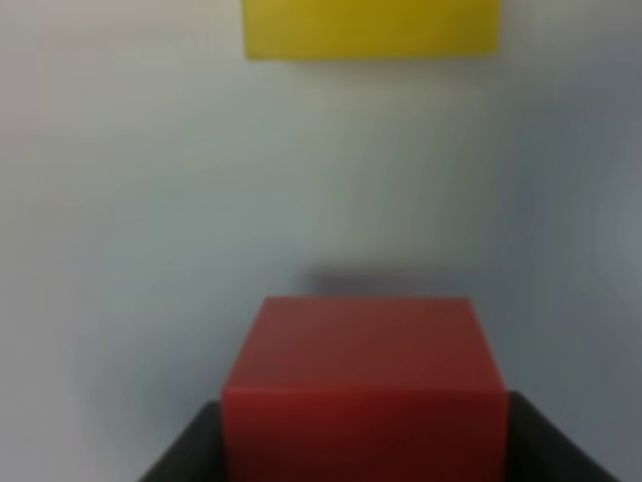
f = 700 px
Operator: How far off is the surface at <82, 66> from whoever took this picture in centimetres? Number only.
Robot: 14.0
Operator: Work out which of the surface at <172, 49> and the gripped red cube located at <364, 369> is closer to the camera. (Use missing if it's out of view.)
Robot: gripped red cube located at <364, 369>
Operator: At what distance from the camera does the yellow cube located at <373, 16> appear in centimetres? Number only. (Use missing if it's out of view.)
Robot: 11.3
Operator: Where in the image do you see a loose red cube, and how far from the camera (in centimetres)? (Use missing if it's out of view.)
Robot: missing
